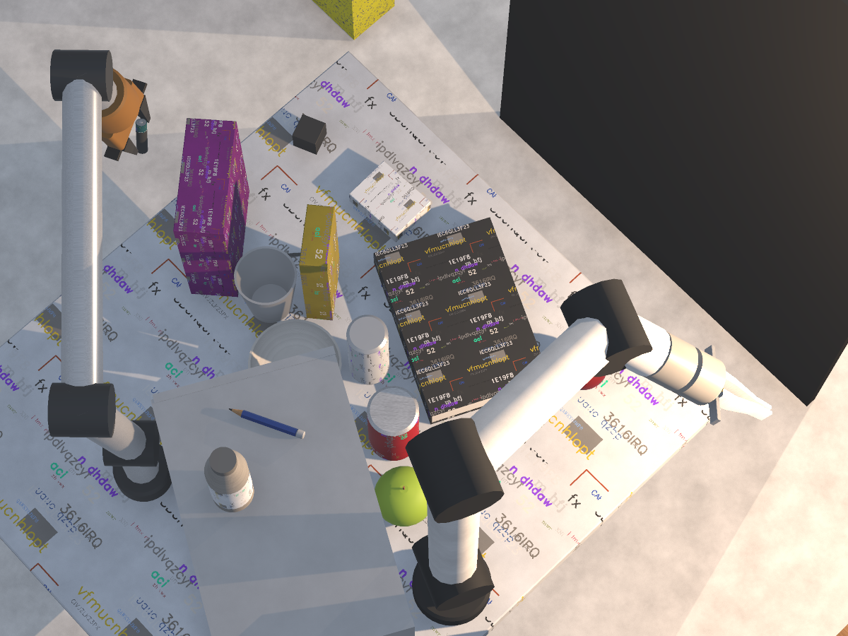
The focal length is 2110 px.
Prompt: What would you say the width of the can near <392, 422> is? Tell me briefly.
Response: The can near <392, 422> measures 0.06 m across.

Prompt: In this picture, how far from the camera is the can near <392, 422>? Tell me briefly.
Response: Seen from the camera, the can near <392, 422> lies at a depth of 2.64 m.

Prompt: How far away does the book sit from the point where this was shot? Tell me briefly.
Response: The range from the camera to the book is 2.78 m.

